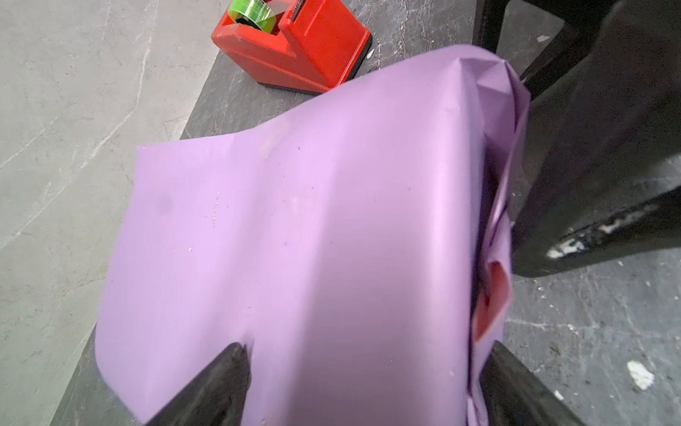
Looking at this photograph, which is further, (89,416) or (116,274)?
(89,416)

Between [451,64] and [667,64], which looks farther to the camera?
[451,64]

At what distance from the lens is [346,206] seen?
0.304ft

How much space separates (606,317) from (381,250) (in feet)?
0.32

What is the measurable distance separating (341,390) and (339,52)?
0.22 meters

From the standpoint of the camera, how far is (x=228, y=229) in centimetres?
13.8

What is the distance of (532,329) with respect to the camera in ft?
0.38

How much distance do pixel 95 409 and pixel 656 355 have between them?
0.45 m

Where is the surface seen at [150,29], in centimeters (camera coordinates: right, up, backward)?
(-28.2, 25.8, -44.4)

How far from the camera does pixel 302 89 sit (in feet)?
0.89

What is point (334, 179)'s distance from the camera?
3.94 inches

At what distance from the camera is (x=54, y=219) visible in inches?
15.28

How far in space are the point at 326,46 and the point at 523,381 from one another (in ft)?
0.74

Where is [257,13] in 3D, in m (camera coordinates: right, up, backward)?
(-0.071, 0.161, -0.247)

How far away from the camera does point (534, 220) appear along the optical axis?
75 mm

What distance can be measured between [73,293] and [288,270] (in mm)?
453

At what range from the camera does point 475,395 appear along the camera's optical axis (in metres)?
0.07

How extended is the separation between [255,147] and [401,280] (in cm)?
10.8

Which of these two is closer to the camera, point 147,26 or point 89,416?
point 89,416

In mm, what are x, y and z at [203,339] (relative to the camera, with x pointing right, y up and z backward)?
(-54, -47, -121)

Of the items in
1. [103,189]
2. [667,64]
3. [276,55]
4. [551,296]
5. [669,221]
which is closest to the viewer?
[667,64]

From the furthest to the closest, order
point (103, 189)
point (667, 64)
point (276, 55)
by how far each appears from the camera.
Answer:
point (103, 189) > point (276, 55) > point (667, 64)

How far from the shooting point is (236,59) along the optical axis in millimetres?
301
